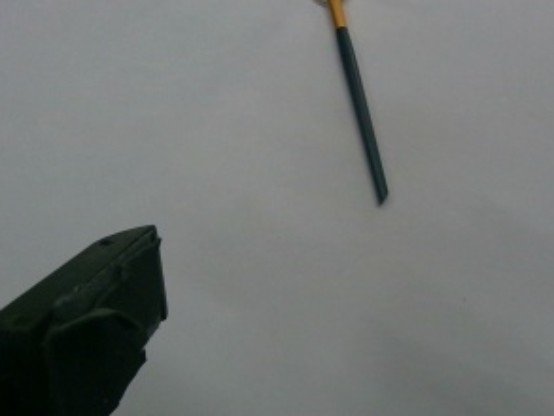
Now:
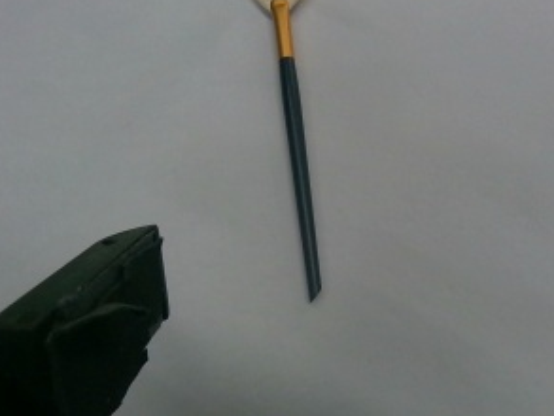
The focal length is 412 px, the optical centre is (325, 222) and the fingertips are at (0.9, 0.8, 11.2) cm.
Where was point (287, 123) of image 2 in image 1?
[349, 85]
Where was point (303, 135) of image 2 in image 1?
[365, 98]
